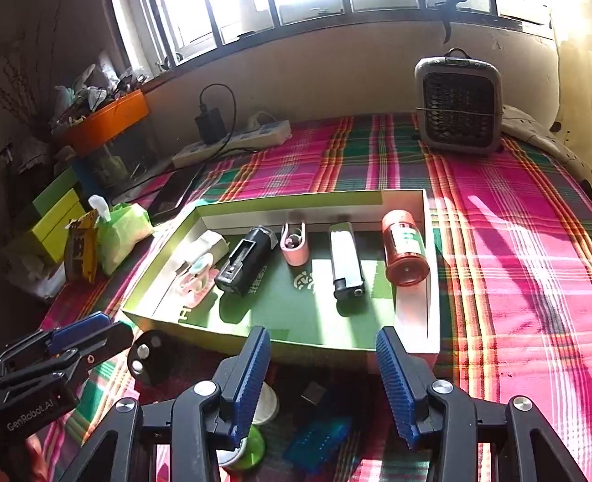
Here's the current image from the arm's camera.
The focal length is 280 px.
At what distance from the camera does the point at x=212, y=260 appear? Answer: 24.4cm.
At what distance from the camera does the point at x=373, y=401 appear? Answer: 13.8cm.
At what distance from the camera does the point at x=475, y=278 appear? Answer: 17.7cm.
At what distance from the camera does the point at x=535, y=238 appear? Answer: 18.6cm.
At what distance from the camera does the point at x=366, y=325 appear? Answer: 17.6cm.
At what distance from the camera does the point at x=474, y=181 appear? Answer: 26.8cm.
